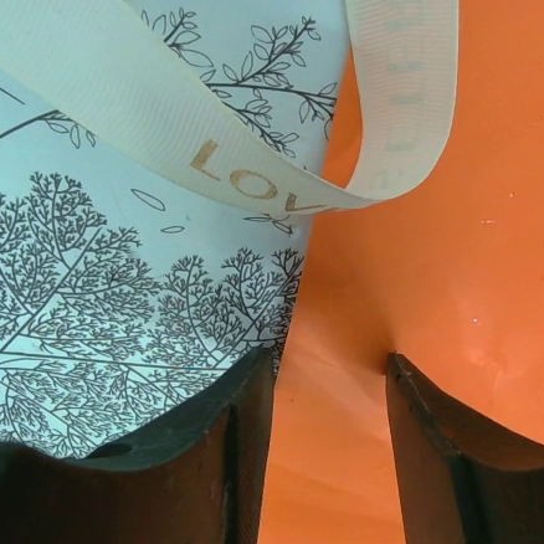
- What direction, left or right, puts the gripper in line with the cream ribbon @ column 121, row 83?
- Left
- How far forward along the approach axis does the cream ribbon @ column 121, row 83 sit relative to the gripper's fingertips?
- 2.1 cm
